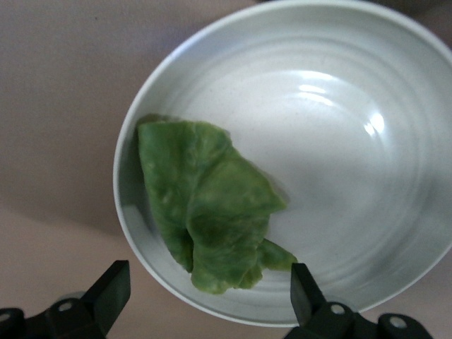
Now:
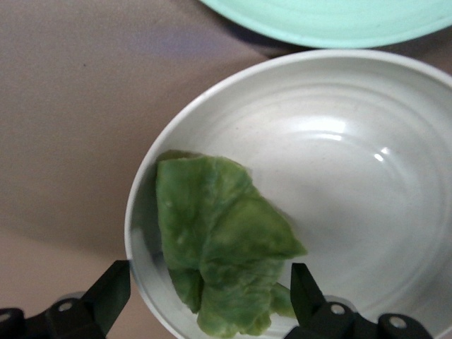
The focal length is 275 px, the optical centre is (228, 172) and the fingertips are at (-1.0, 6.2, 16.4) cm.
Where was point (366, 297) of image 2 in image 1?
[352, 248]
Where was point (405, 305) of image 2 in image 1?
[389, 251]
